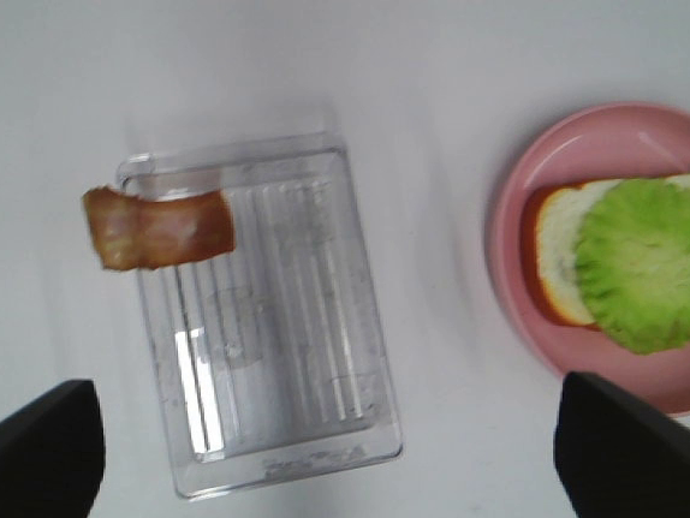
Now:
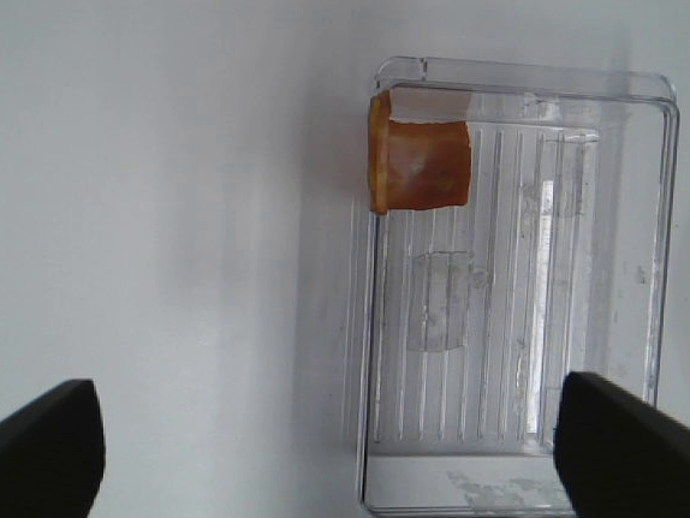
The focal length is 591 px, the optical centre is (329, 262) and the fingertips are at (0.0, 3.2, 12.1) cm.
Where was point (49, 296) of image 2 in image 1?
out of view
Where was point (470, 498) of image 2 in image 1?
[269, 472]
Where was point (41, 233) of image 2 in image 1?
out of view
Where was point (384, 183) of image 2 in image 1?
[118, 248]
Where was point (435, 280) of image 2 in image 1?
[227, 312]
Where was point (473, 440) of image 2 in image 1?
[285, 430]
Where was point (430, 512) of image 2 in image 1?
[235, 488]
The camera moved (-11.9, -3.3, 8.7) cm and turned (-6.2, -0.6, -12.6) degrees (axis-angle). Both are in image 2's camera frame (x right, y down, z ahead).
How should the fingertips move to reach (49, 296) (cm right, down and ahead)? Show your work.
Same point in image 1: out of view, so can't triangulate
Depth by eye ≈ 28.1 cm
Right of the camera ≈ -13.1 cm
Down from the camera ≈ 1.6 cm
From the fingertips = (right, down, depth) − fingertips = (-13.1, 1.6, 28.1) − (0.0, 3.2, 12.1) = (-13.1, -1.6, 16.0) cm
Between the fingers? no
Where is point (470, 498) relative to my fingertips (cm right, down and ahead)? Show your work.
Same point in image 1: (269, 472)
Lens distortion: small
Without the rotation = (269, 472) rotated by (6.2, 0.6, 12.6) degrees = (241, 386)
Disparity in x = 241 − 470 = -229 px
Pixels from centre = 241 − 329 = -88 px
Depth = (focal length × move right − pixels from centre × move ahead) ÷ disparity = (591 × (-11.9) − (-88) × 8.7) ÷ (-229) = (-7032.9 − (-765.6)) ÷ (-229) = -6267.3 ÷ (-229) = 27.4 cm
Right of the camera = (x − centre x) × depth ÷ focal length = (470 − 329) × 27.4 ÷ 591 = 6.5 cm
Down from the camera = (y − centre y) × depth ÷ focal length = (498 − 262) × 27.4 ÷ 591 = 10.9 cm
From the fingertips = (right, down, depth) − fingertips = (6.5, 10.9, 27.4) − (0.0, 3.2, 12.1) = (6.5, 7.7, 15.3) cm
Between the fingers? no
